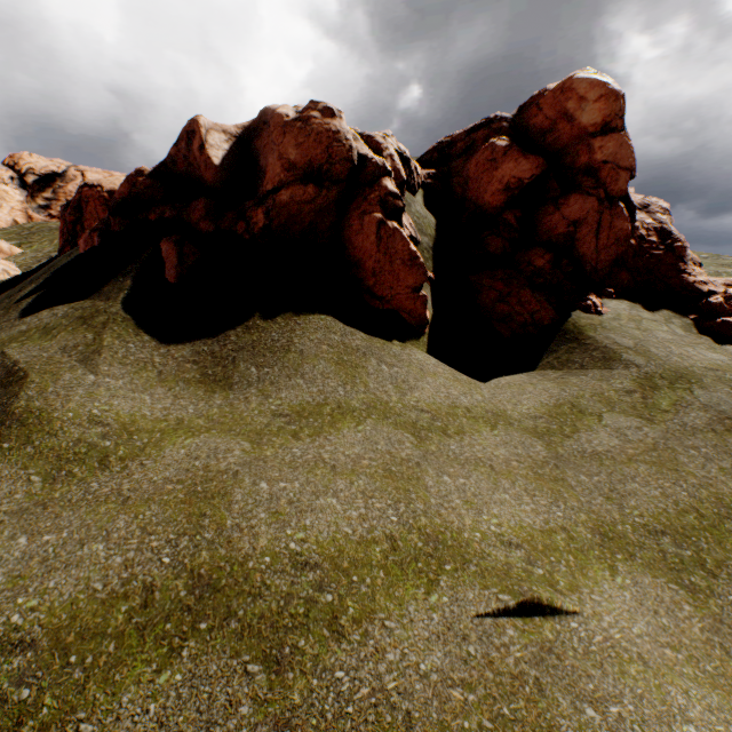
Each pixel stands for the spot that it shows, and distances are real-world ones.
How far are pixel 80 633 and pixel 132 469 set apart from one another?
2.33 m

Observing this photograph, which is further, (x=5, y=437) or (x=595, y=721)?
(x=5, y=437)

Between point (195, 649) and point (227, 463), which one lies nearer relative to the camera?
point (195, 649)

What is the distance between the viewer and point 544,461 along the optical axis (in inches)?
294

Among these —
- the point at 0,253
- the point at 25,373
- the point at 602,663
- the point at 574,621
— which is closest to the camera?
the point at 602,663

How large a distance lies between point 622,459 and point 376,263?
7.51 metres

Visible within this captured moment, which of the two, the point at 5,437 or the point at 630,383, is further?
the point at 630,383

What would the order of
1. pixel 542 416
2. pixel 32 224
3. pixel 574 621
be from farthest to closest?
pixel 32 224 > pixel 542 416 > pixel 574 621

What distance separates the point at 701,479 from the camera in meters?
7.50

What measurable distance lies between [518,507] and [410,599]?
277 centimetres

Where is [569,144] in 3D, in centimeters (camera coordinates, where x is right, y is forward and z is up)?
(781, 1409, 852)

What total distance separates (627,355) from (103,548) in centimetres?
1303

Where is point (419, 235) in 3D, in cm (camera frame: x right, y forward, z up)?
(193, 1327, 475)

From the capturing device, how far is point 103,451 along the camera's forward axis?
595 cm

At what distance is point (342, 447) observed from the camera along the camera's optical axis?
653cm

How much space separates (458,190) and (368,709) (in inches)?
664

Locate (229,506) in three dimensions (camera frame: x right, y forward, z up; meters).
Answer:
(-1.92, 5.14, -1.97)

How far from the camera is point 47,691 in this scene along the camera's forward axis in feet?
11.7

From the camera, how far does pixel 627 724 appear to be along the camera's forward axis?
12.3 ft

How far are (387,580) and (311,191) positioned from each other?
9.21 meters

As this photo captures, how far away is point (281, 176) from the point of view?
9656 millimetres

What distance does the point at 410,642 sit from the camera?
4047mm

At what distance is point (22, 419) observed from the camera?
605cm
